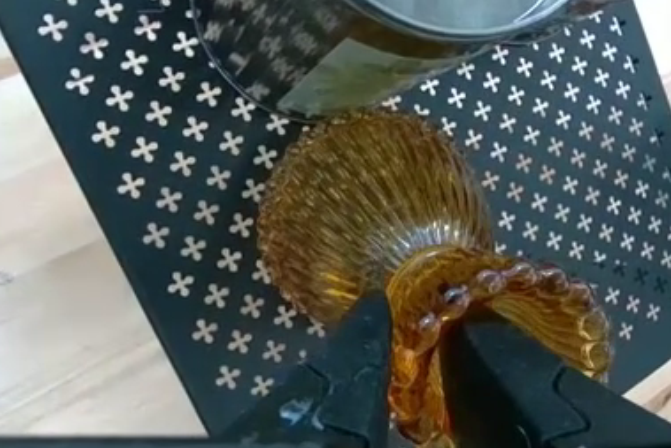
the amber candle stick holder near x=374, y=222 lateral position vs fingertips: left: 0.007 m
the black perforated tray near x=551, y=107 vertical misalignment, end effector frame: up: 0.025 m
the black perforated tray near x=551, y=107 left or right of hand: right
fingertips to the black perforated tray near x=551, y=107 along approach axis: 0.116 m
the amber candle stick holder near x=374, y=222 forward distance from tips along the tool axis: 0.022 m
